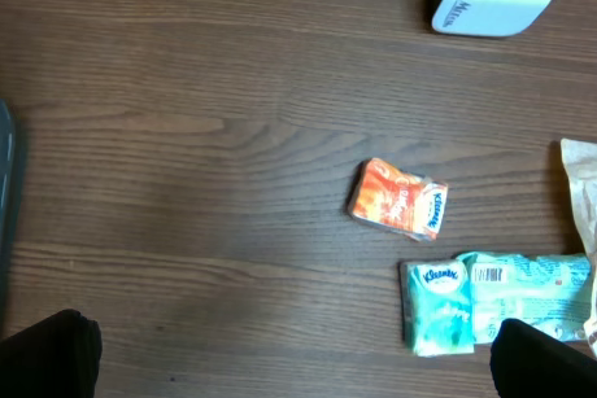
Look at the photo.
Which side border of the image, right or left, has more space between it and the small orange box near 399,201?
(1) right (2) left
2
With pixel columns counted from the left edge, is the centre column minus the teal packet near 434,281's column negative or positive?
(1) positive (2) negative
2
